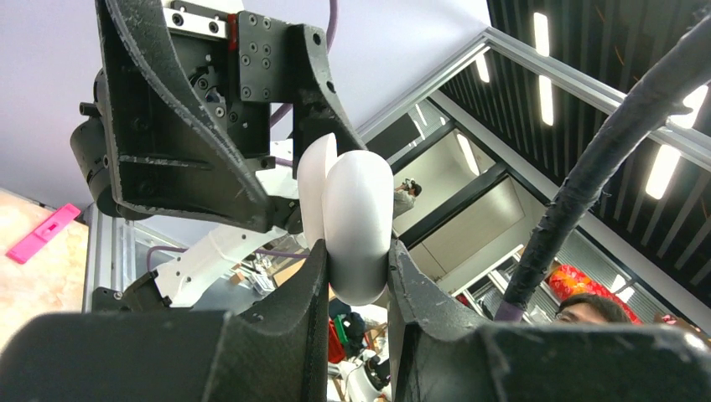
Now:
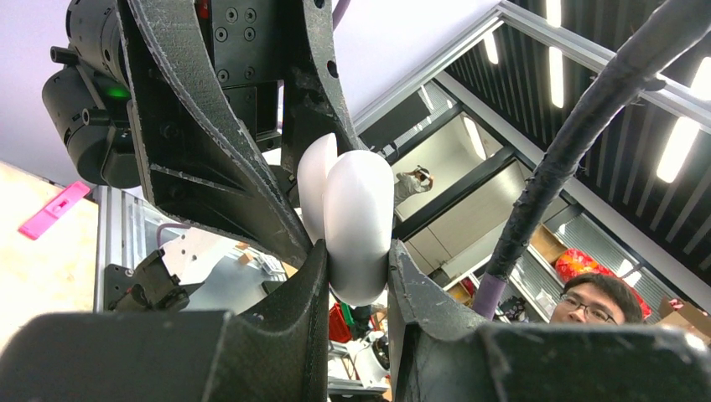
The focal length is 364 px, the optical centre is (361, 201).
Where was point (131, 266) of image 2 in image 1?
[120, 289]
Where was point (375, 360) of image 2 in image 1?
[367, 380]
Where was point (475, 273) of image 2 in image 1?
[470, 290]
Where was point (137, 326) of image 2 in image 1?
on the gripper
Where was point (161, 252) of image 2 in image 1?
[154, 274]
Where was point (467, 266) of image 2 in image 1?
[461, 282]
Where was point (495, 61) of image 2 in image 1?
[487, 81]
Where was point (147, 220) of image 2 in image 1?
[137, 241]
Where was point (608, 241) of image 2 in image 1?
[600, 256]
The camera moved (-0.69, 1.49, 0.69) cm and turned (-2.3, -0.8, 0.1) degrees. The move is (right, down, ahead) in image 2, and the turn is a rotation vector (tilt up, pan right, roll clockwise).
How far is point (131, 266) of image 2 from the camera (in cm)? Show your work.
In image 1: (120, 289)
Lens distortion: small
Without the rotation = (120, 289) rotated by (2.3, 0.8, -0.1) degrees = (129, 273)
Disparity in y = 273 - 266 = 7 px, too small to triangulate
Estimated depth ≈ 65.6 cm
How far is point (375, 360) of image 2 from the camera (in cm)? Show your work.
In image 1: (367, 380)
Lens distortion: small
Without the rotation = (367, 380) rotated by (2.3, 0.8, -0.1) degrees = (372, 362)
Disparity in x = 372 - 375 = -3 px, too small to triangulate
Estimated depth ≈ 111.0 cm
